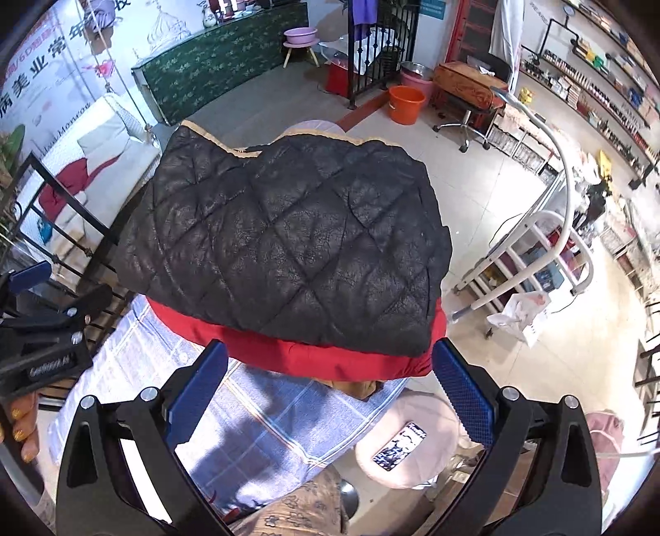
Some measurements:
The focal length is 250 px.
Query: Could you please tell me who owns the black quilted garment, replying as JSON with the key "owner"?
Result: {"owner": "cannot tell from the photo"}
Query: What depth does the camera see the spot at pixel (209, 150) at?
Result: Measured from the camera, the spot at pixel (209, 150) is 306 mm away.
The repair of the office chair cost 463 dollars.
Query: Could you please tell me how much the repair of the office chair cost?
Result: The repair cost 463 dollars.
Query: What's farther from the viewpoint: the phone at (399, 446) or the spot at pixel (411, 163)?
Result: Depth comparison of the phone at (399, 446) and the spot at pixel (411, 163): the farther is the phone at (399, 446).
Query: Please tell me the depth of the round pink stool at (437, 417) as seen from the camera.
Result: The round pink stool at (437, 417) sits 555 mm from the camera.
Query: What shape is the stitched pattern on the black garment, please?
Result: Diamond-shaped
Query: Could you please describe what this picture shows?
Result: A wide-angle view of a room shows a folded black quilted garment and red fabric above a bed with a blue plaid cover, with gripper jaws in the foreground and shelves, a bucket and a white sofa around the room.
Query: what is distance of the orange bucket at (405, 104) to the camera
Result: The depth at the orange bucket at (405, 104) is 1456 mm.
